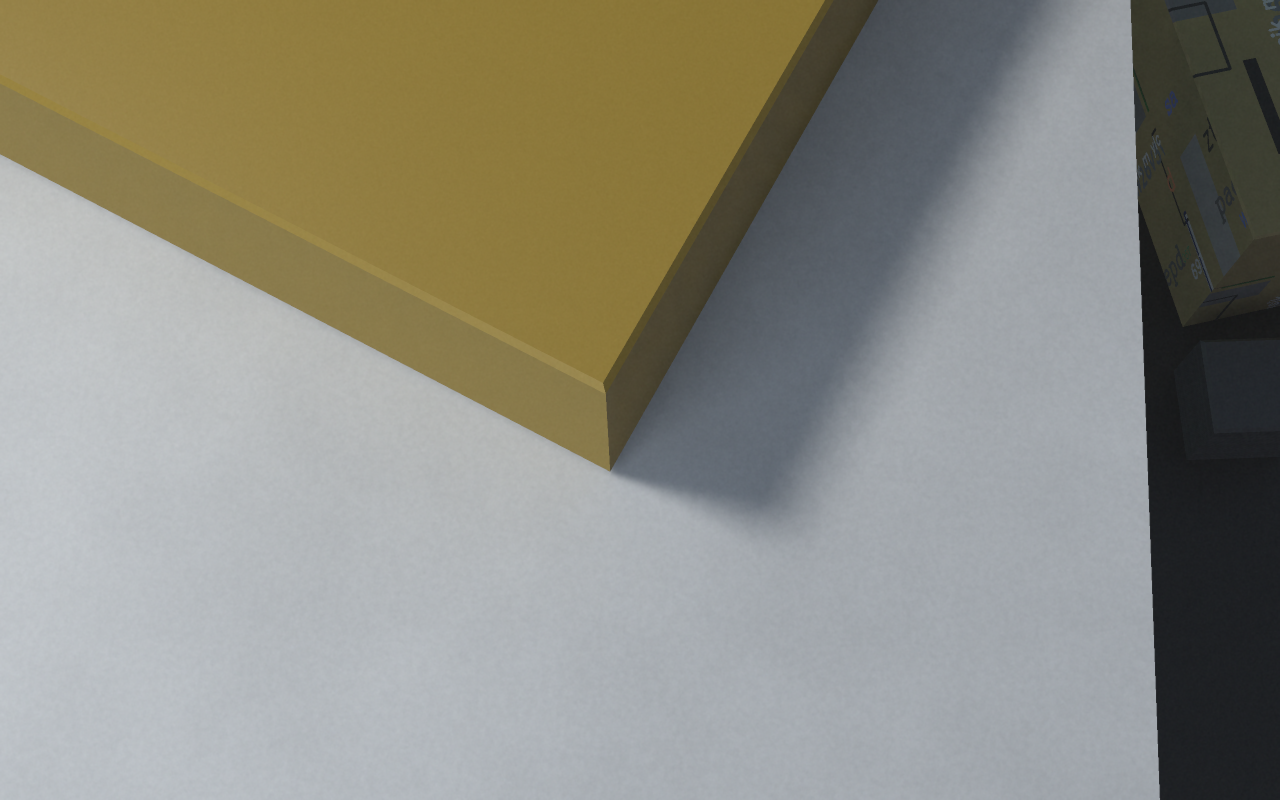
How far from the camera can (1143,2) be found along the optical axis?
2.063 ft

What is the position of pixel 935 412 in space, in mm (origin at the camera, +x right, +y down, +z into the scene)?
(39, 2, 231)

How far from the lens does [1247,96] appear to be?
0.597 meters

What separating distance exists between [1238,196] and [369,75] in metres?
0.444

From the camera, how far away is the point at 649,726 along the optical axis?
0.218 meters

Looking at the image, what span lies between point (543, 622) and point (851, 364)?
54mm

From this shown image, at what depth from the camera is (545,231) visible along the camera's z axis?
0.669 feet

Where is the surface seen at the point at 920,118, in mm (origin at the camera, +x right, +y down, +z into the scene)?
(40, -40, 245)

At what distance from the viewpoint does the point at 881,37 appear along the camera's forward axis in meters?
0.250

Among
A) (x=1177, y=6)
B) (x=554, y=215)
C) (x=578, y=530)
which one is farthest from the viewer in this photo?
(x=1177, y=6)

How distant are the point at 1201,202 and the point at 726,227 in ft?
1.443

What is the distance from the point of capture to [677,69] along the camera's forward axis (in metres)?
0.211

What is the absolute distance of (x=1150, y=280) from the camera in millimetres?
664

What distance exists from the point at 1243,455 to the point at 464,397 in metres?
0.473

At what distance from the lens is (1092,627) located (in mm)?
222

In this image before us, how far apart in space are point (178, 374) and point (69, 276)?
0.021 m

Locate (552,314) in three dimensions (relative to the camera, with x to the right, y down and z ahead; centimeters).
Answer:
(-1.0, -1.0, 20.0)

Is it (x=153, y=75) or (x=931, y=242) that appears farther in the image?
(x=931, y=242)

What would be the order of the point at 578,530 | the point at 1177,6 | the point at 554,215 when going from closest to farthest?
the point at 554,215, the point at 578,530, the point at 1177,6

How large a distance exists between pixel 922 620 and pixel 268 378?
0.092 meters

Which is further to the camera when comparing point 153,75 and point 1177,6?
point 1177,6

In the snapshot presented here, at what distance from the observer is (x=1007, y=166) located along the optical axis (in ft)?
0.797

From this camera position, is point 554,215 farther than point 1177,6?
No
